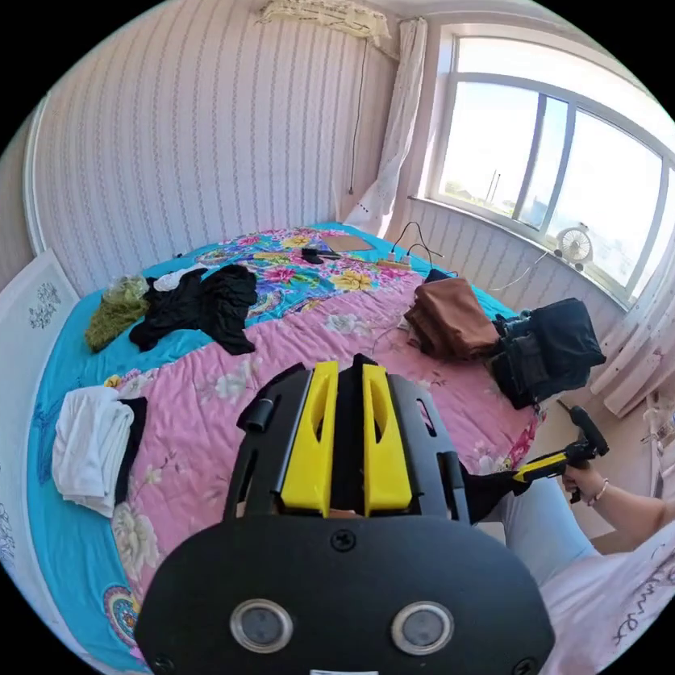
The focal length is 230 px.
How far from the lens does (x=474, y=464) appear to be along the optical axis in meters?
0.48

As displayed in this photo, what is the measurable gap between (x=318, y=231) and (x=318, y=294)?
104.1 cm

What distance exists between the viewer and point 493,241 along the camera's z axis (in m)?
1.55

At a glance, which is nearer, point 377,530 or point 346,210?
point 377,530

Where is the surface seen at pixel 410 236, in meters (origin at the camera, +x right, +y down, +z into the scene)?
(0.746, -1.078, 2.217)

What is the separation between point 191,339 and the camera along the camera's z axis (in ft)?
2.58

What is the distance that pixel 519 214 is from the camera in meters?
1.36

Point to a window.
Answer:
(558, 168)

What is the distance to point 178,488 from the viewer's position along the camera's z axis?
1.273ft

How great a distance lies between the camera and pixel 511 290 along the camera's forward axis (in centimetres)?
157.2

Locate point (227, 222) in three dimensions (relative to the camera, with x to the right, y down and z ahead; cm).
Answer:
(-87.9, -92.1, 158.7)

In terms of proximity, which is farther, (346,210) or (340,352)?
(346,210)

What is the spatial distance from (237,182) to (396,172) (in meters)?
1.41

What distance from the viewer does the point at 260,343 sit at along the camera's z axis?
78.7cm

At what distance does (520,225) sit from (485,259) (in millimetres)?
451

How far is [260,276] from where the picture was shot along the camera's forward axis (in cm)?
117.8

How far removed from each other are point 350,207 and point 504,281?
161.6 centimetres

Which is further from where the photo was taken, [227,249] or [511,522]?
[227,249]
